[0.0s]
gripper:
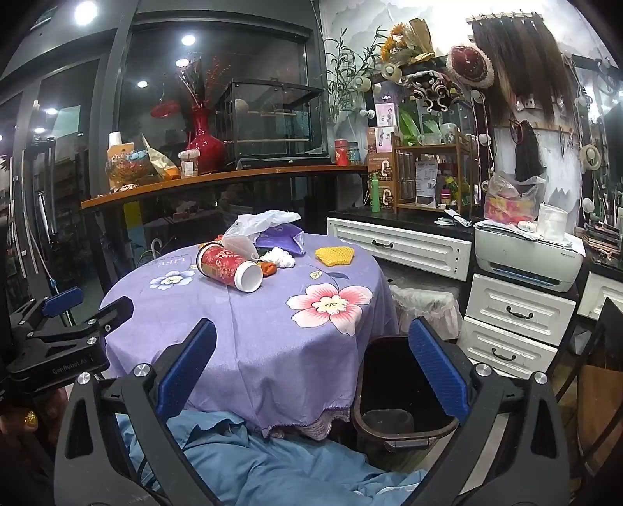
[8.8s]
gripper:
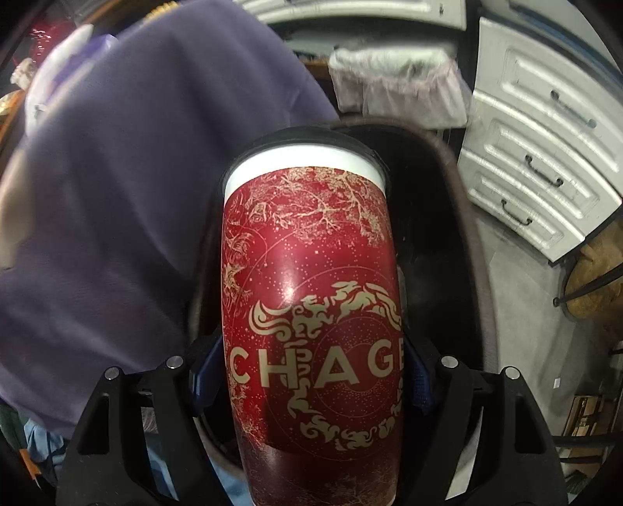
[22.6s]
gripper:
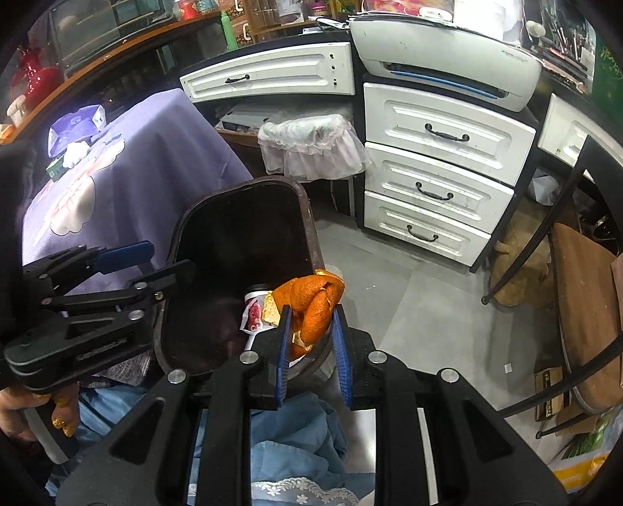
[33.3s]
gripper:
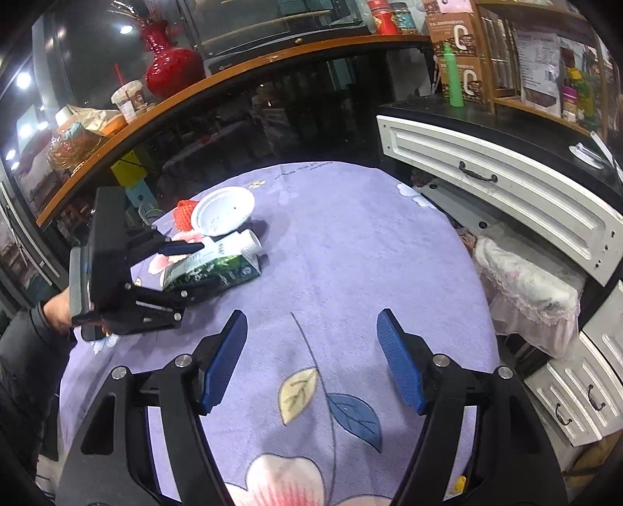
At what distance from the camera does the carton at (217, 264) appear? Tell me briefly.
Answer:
Roughly 24.9 cm.
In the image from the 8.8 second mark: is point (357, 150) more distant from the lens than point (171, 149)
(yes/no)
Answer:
no
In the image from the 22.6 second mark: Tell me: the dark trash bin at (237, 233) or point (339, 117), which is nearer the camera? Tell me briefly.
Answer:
The dark trash bin at (237, 233) is nearer the lens.
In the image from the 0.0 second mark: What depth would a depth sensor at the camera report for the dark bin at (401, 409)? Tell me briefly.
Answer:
Around 60.0 cm.
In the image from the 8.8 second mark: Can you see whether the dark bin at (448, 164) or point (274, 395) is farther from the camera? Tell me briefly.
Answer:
The dark bin at (448, 164) sits farther back.
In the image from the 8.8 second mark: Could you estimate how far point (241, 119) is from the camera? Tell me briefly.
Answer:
19.3 cm or so.
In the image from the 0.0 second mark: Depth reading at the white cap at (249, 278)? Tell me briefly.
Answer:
It's about 47.5 cm away.
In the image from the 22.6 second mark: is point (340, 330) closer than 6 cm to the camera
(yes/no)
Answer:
no
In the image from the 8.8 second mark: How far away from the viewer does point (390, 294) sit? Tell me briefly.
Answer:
That's 8.3 cm.
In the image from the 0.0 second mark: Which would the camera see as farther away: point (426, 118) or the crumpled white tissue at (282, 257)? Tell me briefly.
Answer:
point (426, 118)
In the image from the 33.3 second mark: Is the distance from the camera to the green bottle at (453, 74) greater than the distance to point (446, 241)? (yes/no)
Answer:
yes
